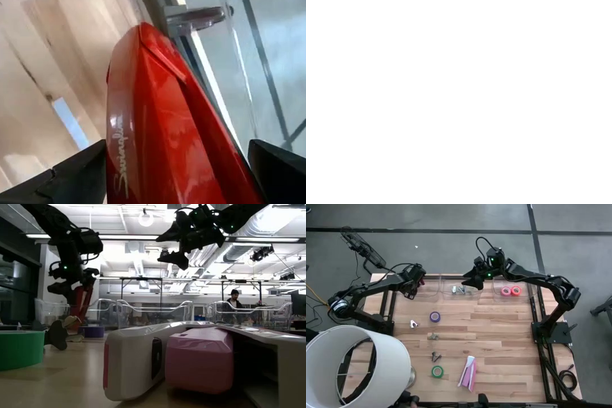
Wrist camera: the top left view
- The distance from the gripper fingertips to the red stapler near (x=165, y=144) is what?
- About 1.6 inches.
